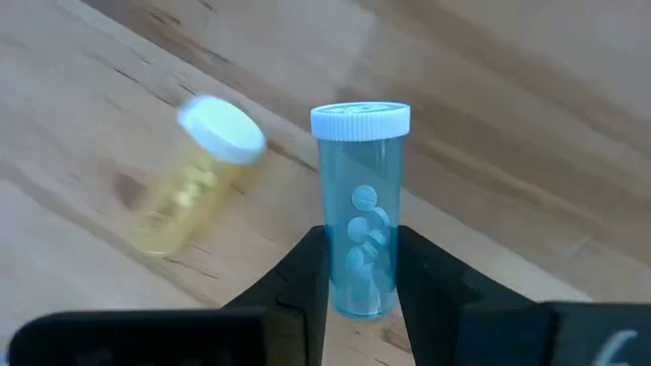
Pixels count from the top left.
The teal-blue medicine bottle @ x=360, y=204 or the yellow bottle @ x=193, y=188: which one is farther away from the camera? The yellow bottle
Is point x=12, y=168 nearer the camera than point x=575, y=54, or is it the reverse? Point x=575, y=54
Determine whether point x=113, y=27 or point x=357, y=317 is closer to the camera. Point x=357, y=317
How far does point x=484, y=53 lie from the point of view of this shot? About 3.8 in
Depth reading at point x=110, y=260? About 6.2 in
